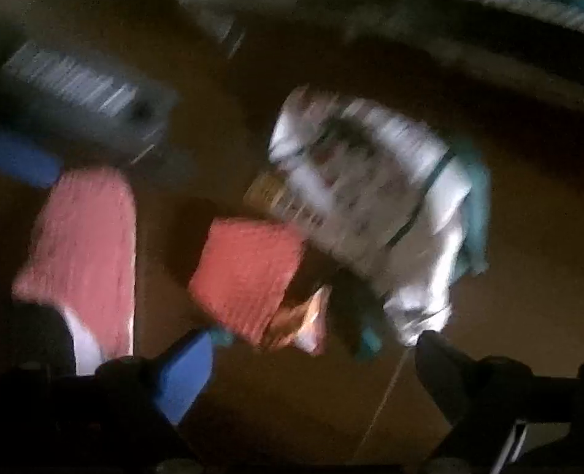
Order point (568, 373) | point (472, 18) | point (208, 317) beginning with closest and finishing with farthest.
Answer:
point (472, 18)
point (568, 373)
point (208, 317)

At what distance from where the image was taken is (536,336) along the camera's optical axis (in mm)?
334

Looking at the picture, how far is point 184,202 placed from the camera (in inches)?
17.82

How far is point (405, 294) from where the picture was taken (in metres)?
0.325

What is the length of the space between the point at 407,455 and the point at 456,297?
0.140m

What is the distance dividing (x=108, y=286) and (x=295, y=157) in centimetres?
21.2

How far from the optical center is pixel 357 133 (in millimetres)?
372

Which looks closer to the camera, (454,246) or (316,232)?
(454,246)

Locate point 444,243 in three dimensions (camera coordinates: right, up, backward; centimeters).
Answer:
(10.7, -0.4, -30.9)

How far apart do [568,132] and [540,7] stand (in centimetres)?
20.6

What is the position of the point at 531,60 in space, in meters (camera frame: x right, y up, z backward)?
(0.163, 0.122, -0.266)

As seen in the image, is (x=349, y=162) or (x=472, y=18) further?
(x=349, y=162)

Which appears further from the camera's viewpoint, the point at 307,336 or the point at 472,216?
the point at 307,336

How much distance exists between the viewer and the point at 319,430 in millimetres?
369

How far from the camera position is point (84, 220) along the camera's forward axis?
15.96 inches

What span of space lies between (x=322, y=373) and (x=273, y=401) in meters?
0.053

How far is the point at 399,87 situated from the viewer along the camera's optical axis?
41.2 centimetres

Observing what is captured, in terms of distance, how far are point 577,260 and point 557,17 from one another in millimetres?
223

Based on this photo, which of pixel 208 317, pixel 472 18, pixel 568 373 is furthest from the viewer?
pixel 208 317

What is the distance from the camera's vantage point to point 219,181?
1.461ft

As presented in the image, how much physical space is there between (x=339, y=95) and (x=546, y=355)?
0.305m

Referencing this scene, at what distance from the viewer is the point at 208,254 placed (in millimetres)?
396

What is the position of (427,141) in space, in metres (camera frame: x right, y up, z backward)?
(0.095, 0.068, -0.308)
